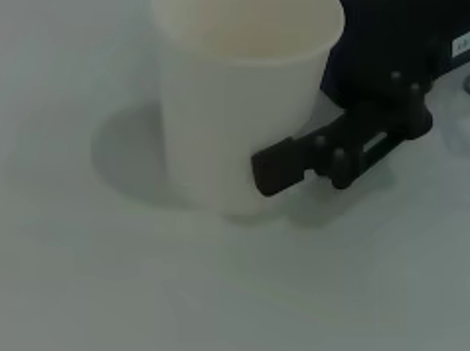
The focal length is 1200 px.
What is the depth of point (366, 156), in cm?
46.7
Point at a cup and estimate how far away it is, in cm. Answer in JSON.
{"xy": [245, 30], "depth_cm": 46.8}
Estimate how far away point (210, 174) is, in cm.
46.7
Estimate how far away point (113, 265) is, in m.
0.455
